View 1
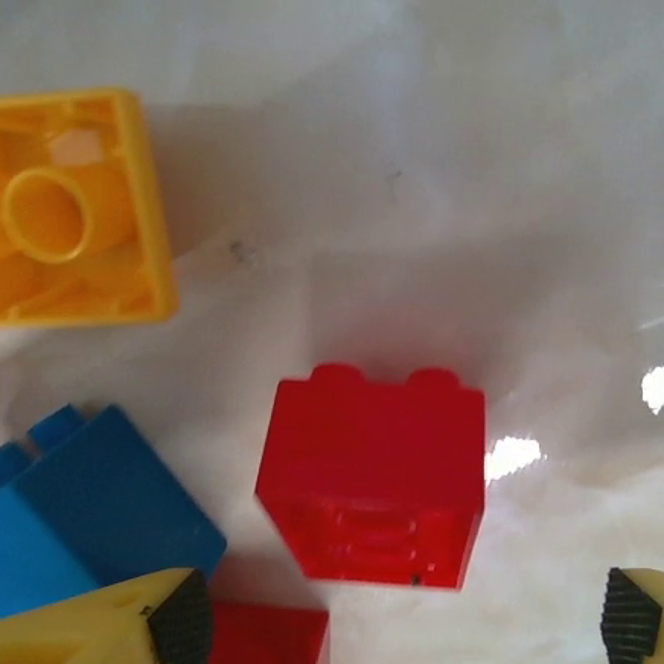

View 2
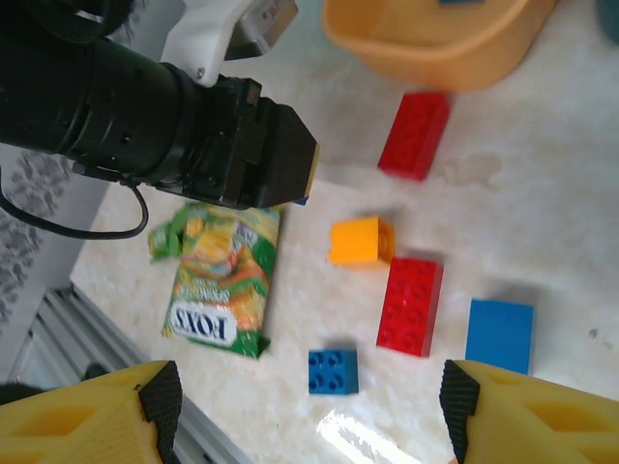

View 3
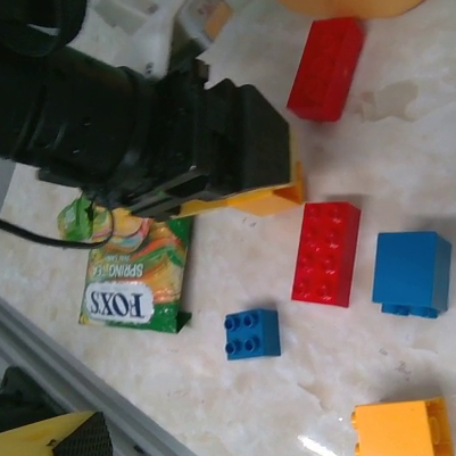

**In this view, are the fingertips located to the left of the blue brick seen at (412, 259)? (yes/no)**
Yes.

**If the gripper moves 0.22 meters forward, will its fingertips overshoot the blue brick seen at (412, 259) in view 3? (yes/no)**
Yes.

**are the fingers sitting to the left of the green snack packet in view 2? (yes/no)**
No.

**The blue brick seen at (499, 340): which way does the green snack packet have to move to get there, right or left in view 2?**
Right.

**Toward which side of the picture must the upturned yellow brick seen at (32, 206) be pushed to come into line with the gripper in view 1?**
Right.

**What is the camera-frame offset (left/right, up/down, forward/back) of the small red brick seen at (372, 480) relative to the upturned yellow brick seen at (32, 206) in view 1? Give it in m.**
0.049 meters right, 0.039 meters down, 0.002 meters back.

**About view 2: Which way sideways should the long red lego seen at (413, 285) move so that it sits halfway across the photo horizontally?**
Left.

